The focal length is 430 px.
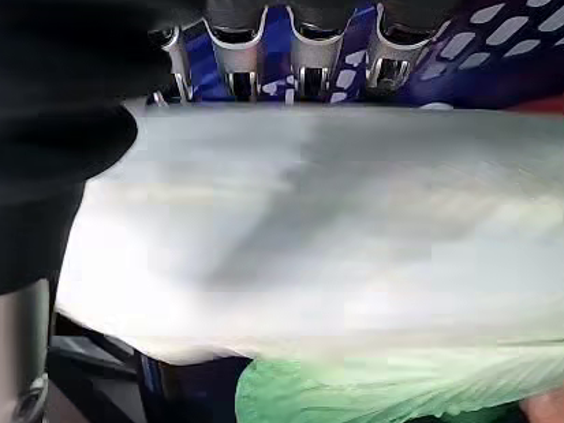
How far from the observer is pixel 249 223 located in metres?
0.11

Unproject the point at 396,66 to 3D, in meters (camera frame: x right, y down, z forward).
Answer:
(0.034, -0.043, 0.133)

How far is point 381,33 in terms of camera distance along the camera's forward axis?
0.12m

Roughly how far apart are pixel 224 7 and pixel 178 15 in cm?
3.1

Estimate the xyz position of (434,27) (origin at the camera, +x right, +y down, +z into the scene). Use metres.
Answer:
(0.039, -0.047, 0.116)

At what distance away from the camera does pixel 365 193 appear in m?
0.11

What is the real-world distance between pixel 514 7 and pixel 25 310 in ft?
0.88

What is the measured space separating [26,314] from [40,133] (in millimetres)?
30

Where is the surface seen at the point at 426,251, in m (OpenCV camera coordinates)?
(0.039, 0.011, 0.117)

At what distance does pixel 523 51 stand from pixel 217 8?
23.9 cm

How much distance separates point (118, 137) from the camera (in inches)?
2.64

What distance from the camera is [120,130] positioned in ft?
0.22

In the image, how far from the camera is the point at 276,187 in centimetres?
11.2

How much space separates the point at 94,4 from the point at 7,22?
0.01 m

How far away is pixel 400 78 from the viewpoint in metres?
0.14

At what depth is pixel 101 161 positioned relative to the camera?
2.53 inches

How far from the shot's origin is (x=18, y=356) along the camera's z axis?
2.69 inches
